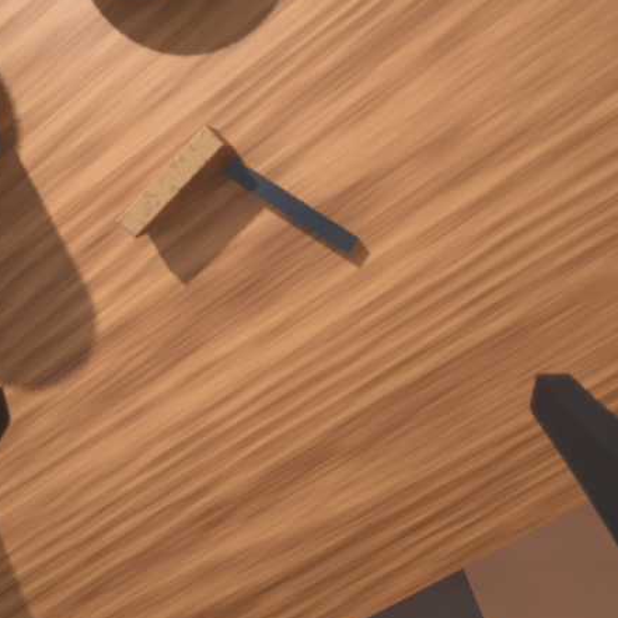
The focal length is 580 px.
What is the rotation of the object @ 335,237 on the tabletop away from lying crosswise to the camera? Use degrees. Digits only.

33

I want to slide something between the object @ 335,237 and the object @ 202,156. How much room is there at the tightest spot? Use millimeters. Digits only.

4

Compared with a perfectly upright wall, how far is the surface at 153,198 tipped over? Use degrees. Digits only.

90

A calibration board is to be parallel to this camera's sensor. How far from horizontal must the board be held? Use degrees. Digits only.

14

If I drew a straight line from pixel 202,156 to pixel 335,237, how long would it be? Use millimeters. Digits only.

81

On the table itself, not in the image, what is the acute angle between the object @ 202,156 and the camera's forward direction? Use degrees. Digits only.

47

